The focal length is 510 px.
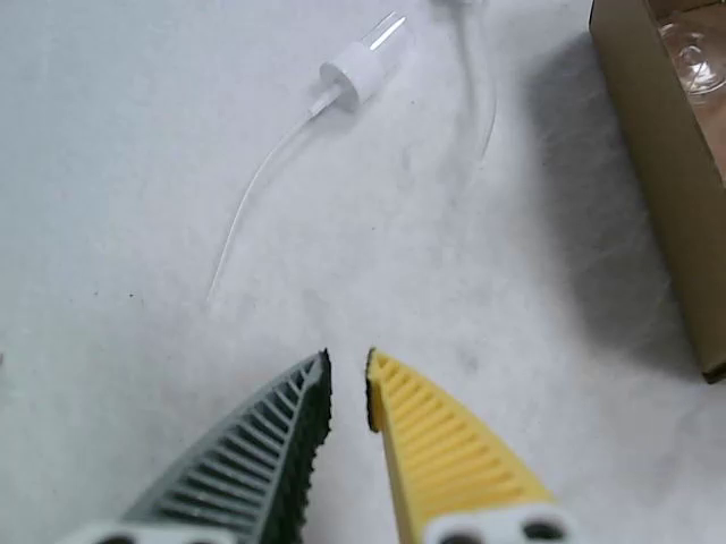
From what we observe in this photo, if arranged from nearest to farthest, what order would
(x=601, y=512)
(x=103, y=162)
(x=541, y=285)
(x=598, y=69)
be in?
(x=601, y=512)
(x=541, y=285)
(x=598, y=69)
(x=103, y=162)

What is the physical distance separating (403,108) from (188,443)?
16.3 cm

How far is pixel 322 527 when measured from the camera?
16.4cm

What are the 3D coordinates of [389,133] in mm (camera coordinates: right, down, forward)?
(11, -62, 224)

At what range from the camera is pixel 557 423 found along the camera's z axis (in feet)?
0.530

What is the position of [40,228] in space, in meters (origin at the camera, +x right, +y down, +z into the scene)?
(-0.154, -0.022, 0.245)

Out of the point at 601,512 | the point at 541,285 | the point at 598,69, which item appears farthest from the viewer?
the point at 598,69

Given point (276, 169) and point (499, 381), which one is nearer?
point (499, 381)

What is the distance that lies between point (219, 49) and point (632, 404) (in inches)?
9.94

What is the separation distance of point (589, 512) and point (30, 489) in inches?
7.64

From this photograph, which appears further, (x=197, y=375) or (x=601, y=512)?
(x=197, y=375)

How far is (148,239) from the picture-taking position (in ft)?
0.747

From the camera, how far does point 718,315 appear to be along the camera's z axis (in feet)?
0.474

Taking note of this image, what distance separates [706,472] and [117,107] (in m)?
0.297

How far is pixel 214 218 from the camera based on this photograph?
225 millimetres

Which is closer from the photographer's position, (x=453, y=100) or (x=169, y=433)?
(x=169, y=433)

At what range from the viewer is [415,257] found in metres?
0.196

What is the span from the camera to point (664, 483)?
149 mm

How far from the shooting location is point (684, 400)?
15.7 cm

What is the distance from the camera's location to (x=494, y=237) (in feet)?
0.633

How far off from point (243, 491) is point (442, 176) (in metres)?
0.154

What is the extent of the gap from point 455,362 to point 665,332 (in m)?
0.068

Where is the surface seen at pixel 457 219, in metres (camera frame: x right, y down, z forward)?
(0.037, -0.021, 0.199)
